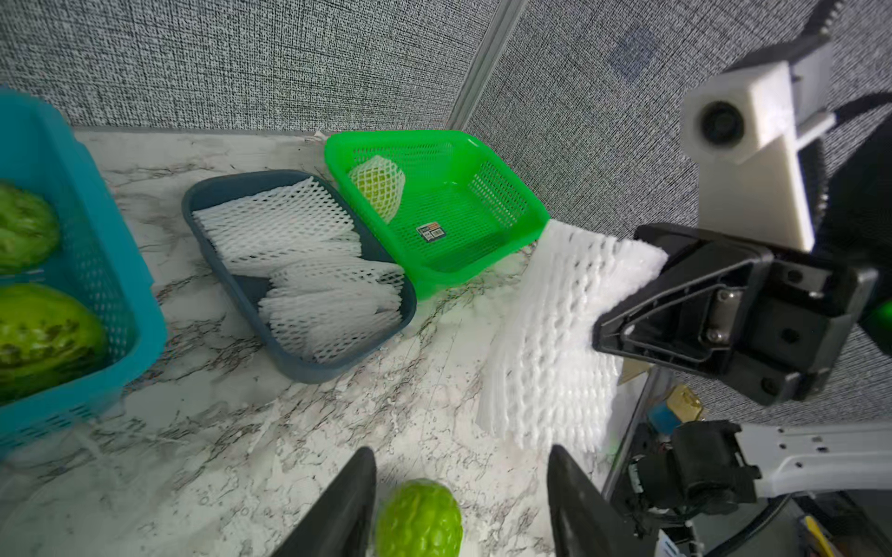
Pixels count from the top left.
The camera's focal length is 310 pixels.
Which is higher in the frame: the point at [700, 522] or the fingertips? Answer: The fingertips.
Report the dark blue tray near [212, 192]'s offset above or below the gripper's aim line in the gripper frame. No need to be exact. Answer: 2cm up.
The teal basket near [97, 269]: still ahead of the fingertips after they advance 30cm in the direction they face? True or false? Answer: False.
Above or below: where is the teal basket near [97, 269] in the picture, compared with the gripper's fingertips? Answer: Above.
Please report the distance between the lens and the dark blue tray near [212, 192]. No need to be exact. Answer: 33cm.
